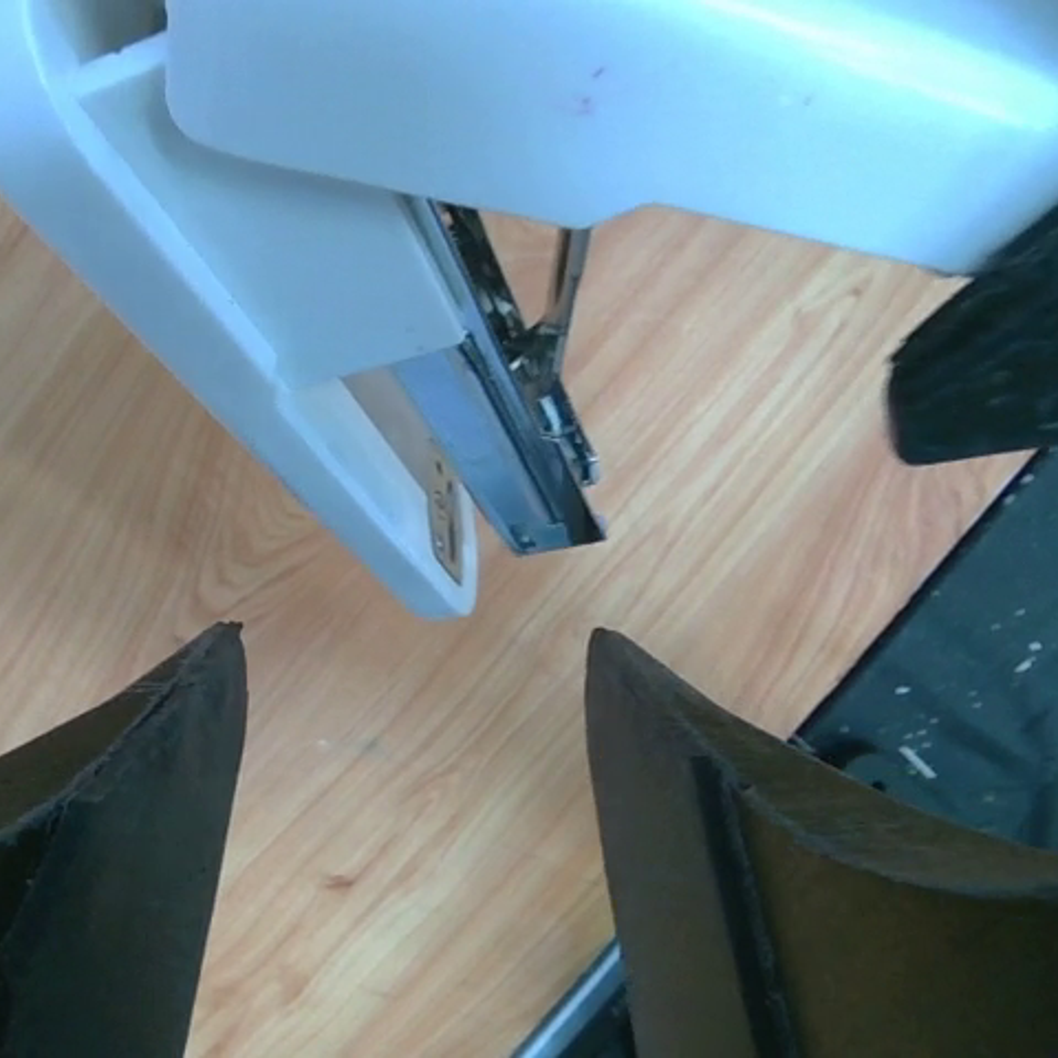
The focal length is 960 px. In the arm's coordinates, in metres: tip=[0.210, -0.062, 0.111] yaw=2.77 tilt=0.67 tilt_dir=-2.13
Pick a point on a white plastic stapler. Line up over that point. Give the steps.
White plastic stapler: at (252, 153)
Spot straight below the gripper: (357, 510)
Offset right in the picture ≈ -0.022 m
Offset up in the picture ≈ 0.062 m
Picture right, in the arm's axes = (cos(yaw), sin(yaw)) = (cos(2.77), sin(2.77)) = (-0.932, 0.363)
Picture up, in the arm's axes = (-sin(yaw), cos(yaw)) = (-0.363, -0.932)
Move = offset right × picture right + offset up × picture up = -0.022 × (-0.932, 0.363) + 0.062 × (-0.363, -0.932) = (-0.002, -0.066) m
New position = tip + move = (0.210, -0.062) + (-0.002, -0.066) = (0.208, -0.128) m
Length of the move = √((-0.002)² + (-0.066)²) = 0.066 m
Lined up before moving (within 0.02 m)? 0.066 ≥ 0.02, so no
